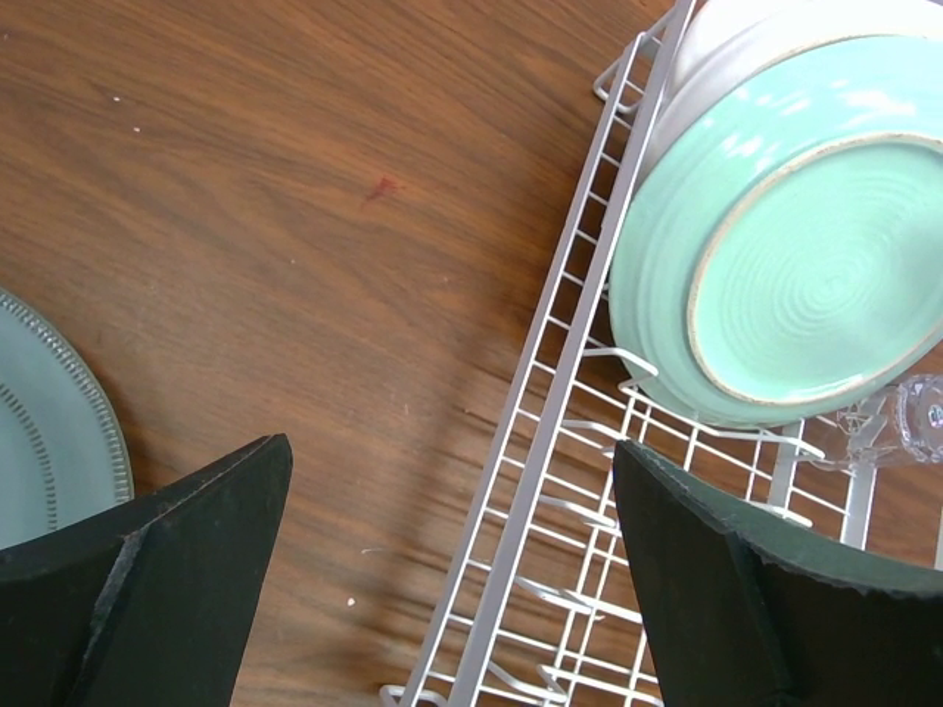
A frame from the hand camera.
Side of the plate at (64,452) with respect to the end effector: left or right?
Left.
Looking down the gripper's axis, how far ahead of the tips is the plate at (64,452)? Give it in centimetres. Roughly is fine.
4 cm.
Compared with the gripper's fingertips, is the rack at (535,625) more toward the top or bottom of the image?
Bottom.
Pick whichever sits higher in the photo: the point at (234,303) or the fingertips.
The point at (234,303).
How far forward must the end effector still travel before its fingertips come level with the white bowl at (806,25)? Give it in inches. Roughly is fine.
7 in.
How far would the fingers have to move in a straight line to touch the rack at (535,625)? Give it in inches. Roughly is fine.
9 in.
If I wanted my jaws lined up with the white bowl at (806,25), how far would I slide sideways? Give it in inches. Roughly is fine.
Right by 6 in.
